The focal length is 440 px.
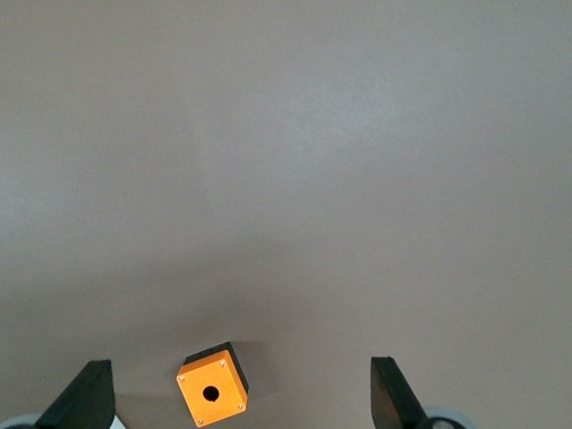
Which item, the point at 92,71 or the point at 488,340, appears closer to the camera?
the point at 92,71

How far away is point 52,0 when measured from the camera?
23.02 inches

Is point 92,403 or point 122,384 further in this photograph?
point 122,384

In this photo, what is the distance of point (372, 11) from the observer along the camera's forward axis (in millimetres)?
595

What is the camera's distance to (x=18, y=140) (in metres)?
0.61

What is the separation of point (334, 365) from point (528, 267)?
1.018 feet

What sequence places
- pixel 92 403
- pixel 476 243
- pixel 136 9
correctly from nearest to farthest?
pixel 92 403 → pixel 136 9 → pixel 476 243

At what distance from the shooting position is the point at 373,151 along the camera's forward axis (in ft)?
2.02

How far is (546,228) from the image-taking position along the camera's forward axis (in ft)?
2.06

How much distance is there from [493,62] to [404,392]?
23.61 inches

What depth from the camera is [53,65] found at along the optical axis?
59.6cm

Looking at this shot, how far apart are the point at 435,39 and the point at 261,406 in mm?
581

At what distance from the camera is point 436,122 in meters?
0.61

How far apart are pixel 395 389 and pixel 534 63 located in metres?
0.62

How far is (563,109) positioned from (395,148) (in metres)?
0.24

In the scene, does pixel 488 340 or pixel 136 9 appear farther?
pixel 488 340

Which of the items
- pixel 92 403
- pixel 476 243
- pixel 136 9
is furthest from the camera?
pixel 476 243

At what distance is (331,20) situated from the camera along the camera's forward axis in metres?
0.59

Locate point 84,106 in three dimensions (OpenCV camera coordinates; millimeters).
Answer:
(-284, -152, 603)

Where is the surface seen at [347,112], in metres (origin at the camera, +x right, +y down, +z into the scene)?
(0.084, -0.142, 0.609)

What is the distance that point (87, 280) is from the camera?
629 millimetres

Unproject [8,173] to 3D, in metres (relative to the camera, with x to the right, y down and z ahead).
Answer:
(-0.399, -0.059, 0.611)

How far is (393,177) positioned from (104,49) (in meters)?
0.44
